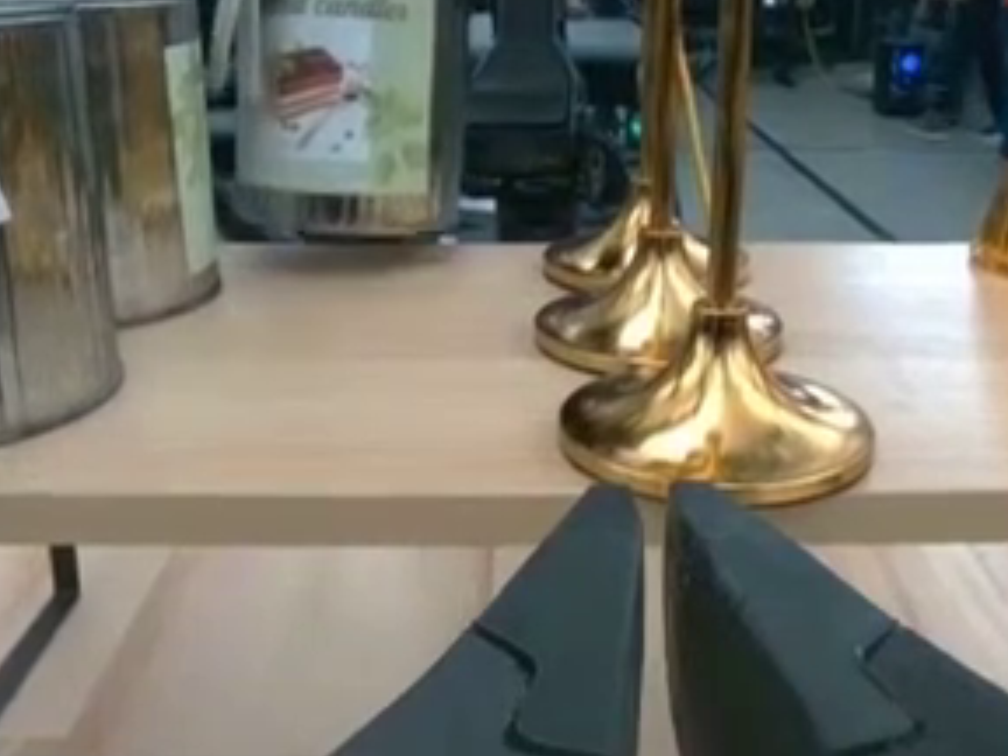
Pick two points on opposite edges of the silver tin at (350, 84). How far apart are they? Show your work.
True size ≈ 6.7 cm
Endpoints: (244, 80), (464, 90)
Size in pixels = sqrt((464 - 244)^2 + (90 - 80)^2) = 220 px
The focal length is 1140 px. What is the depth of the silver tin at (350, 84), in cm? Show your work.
Distance from the camera = focal length * true size / size in pixels = 1140 * 6.7 / 220 = 34.7 cm
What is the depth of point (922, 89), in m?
5.677
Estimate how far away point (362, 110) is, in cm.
34.5
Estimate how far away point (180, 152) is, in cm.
32.4
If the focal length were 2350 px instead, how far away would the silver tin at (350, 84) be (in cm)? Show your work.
Distance from the camera = focal length * true size / size in pixels = 2350 * 6.7 / 220 = 71.6 cm
